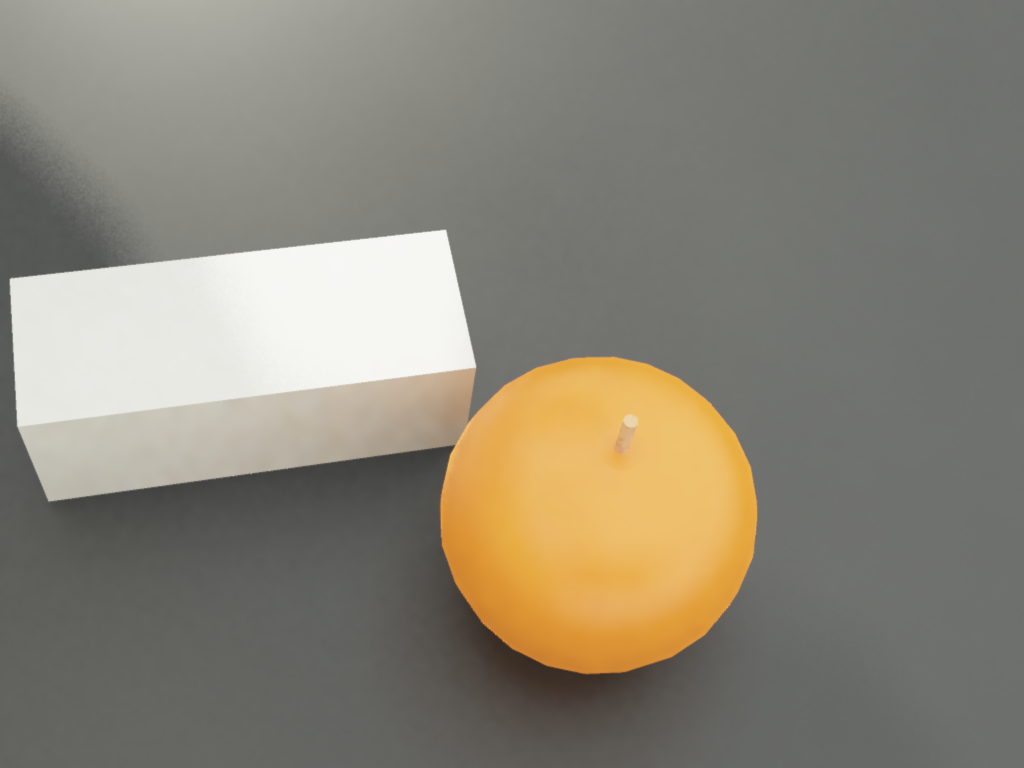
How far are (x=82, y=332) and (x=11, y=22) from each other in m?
0.118

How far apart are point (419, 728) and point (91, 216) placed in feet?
0.460

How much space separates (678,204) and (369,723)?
0.145 meters

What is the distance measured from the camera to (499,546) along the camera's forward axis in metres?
0.259

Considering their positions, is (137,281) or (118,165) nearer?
(137,281)

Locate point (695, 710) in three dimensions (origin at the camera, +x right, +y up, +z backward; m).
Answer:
(0.036, -0.065, -0.293)

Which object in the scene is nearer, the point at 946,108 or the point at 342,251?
the point at 342,251

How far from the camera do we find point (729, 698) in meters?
0.295

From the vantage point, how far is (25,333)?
28.3cm

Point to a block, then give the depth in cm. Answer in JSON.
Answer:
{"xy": [240, 363], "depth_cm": 28.4}

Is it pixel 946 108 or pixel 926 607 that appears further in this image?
pixel 946 108

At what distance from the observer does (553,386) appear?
268mm

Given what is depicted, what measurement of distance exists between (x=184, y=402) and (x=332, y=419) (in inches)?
1.22

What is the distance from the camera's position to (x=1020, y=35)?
393 millimetres

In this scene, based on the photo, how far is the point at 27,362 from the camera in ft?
0.917

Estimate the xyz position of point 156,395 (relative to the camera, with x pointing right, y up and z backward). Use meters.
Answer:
(-0.067, -0.002, -0.279)

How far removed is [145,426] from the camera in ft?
0.927

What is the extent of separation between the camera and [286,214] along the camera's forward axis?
0.342m
